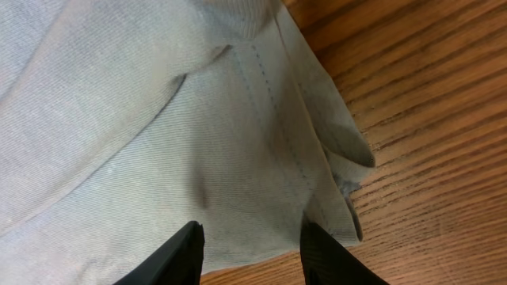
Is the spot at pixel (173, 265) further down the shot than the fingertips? yes
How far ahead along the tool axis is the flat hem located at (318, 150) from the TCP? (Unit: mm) 12 mm
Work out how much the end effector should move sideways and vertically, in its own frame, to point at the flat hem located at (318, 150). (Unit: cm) 2.4 cm right and 2.9 cm up
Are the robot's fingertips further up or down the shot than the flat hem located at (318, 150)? down
